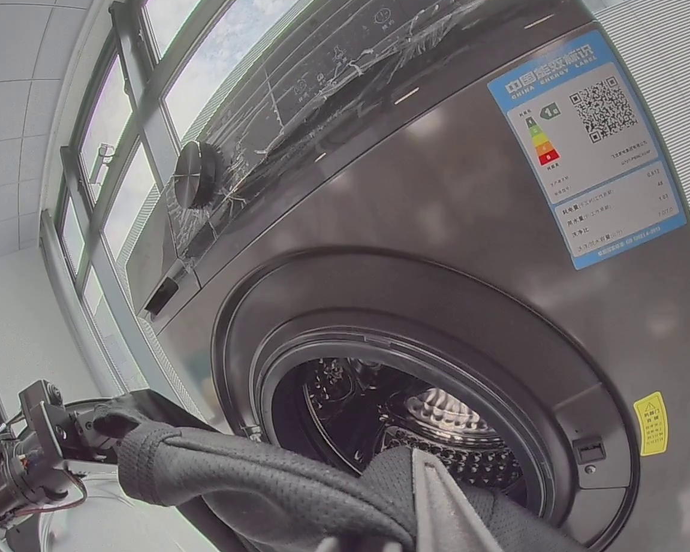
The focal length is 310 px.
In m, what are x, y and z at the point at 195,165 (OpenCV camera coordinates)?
(-0.130, -0.094, 0.252)

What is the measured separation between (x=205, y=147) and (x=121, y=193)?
2324mm

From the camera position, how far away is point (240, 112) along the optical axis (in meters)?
0.228

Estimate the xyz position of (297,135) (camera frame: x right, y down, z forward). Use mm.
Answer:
(-33, -92, 197)

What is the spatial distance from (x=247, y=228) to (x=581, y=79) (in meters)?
0.247

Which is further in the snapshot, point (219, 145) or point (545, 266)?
point (219, 145)

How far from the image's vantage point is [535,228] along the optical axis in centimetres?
14.4

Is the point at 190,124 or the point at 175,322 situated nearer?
the point at 175,322

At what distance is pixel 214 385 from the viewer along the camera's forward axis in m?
0.385

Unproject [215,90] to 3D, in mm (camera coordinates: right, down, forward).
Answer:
(-621, -850, 1290)

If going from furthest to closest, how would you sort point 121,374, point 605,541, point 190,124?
point 121,374 > point 190,124 > point 605,541

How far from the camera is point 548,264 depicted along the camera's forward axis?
0.474ft

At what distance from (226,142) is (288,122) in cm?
7.5

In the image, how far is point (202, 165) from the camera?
9.76 inches

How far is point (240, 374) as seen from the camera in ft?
1.163

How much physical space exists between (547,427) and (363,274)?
6.85 inches

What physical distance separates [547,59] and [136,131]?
2.145 m

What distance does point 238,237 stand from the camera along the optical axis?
26.4 cm

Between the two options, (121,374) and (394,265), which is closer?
(394,265)

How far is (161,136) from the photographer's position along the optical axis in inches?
58.17

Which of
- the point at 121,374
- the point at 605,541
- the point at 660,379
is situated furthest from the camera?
the point at 121,374

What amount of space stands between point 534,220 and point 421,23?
0.403 feet

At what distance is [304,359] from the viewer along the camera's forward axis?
27.1 cm
